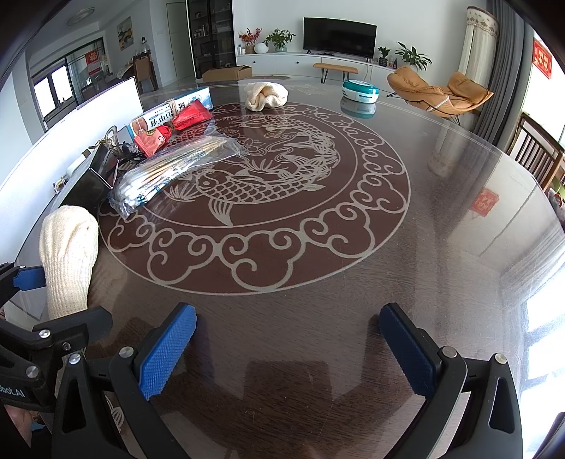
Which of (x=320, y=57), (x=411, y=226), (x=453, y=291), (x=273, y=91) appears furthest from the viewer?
(x=320, y=57)

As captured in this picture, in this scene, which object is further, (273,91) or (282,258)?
(273,91)

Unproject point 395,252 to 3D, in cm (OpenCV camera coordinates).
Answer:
(7.6, 0.7, 13.9)

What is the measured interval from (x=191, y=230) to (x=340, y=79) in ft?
8.882

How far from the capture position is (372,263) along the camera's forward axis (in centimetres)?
13.5

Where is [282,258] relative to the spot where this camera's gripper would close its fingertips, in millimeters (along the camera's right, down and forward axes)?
(-4, -26, 8)

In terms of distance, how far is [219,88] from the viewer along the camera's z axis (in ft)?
1.364

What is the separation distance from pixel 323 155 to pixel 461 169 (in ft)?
0.666

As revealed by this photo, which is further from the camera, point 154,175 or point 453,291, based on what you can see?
point 154,175

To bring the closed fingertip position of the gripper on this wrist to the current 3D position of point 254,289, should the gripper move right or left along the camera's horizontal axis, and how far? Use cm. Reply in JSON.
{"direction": "left", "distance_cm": 2.0}

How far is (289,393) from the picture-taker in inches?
3.56

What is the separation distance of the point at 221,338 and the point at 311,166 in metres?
0.164

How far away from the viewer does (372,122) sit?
0.274m

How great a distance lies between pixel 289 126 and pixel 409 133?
0.611 ft

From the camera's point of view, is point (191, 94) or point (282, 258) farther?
point (191, 94)

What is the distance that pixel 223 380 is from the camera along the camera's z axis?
0.094 m

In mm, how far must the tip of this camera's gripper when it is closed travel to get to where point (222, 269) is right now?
46

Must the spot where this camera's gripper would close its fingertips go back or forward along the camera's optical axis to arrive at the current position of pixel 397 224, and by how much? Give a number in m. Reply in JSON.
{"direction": "forward", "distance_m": 0.025}

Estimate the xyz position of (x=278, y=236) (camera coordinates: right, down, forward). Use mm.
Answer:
(-6, -4, 148)

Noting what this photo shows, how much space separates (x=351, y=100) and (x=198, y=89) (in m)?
0.275

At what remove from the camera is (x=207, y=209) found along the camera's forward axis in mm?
164

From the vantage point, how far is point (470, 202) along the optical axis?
0.577 feet

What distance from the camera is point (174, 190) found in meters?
0.180

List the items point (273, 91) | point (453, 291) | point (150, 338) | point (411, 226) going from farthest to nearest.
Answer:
1. point (273, 91)
2. point (411, 226)
3. point (453, 291)
4. point (150, 338)

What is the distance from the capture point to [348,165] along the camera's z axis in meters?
0.199

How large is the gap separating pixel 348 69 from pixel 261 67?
1197mm

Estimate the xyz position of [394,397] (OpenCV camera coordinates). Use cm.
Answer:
(5.9, 8.4, 8.4)
